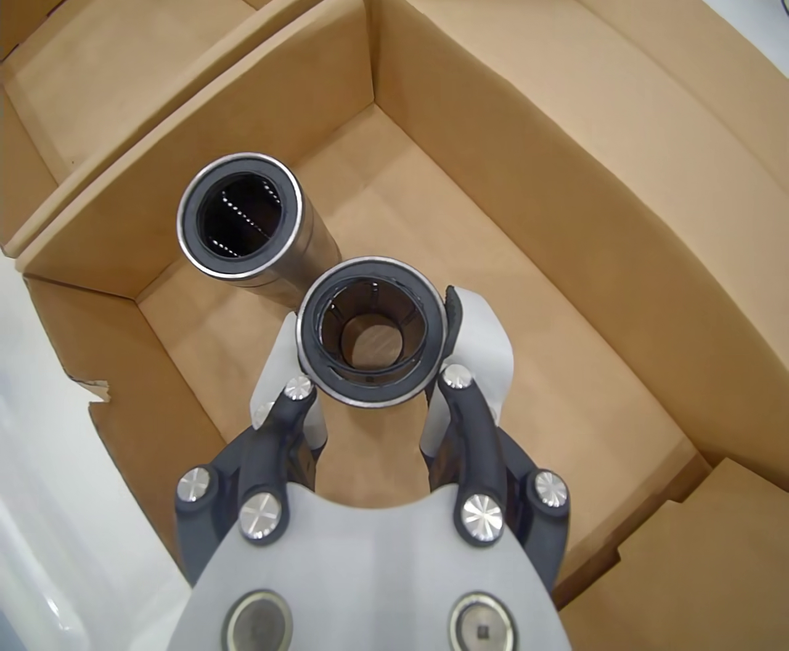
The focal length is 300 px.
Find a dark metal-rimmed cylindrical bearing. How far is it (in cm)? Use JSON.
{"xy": [250, 229], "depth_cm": 13.6}
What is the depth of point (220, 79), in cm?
12.8
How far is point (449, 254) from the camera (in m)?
0.173
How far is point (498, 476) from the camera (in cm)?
6.5
